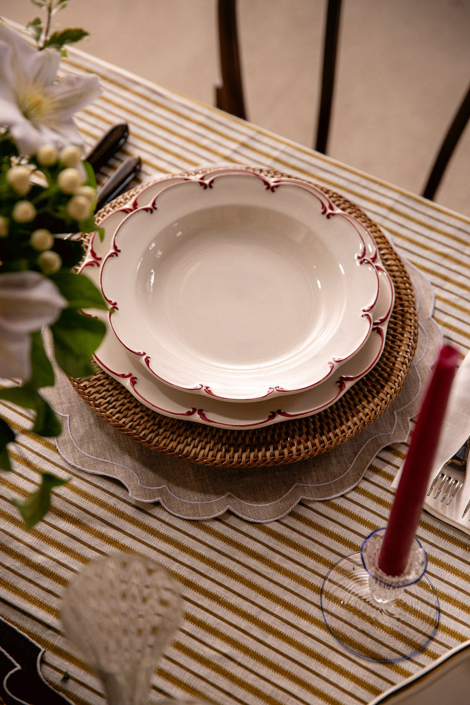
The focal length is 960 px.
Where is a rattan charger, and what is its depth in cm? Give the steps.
Position in the image: (279, 433)
Edges: (130, 436), (417, 335)
Span in the image = sqrt((417 - 130)^2 + (436 - 335)^2) = 304 px
True span ≈ 26.5 cm
Distance from the camera = focal length * true span / span in the image = 960 * 26.5 / 304 = 83.7 cm
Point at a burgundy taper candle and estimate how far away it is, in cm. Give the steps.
Position in the image: (419, 467)
Edges: (389, 573), (450, 346)
Span in the image = sqrt((450 - 389)^2 + (573 - 346)^2) = 235 px
True span ≈ 15.8 cm
Distance from the camera = focal length * true span / span in the image = 960 * 15.8 / 235 = 64.5 cm
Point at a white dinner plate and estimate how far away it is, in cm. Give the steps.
Position in the image: (218, 408)
Edges: (94, 312), (360, 378)
Span in the image = sqrt((360 - 94)^2 + (378 - 312)^2) = 274 px
True span ≈ 23.9 cm
Distance from the camera = focal length * true span / span in the image = 960 * 23.9 / 274 = 83.7 cm
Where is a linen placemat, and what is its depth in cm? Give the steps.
Position in the image: (241, 483)
Edges: (70, 464), (413, 413)
Span in the image = sqrt((413 - 70)^2 + (464 - 413)^2) = 347 px
True span ≈ 31.7 cm
Distance from the camera = focal length * true span / span in the image = 960 * 31.7 / 347 = 87.7 cm
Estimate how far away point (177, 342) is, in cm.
87.4
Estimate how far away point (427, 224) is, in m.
1.040
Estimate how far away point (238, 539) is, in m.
0.845
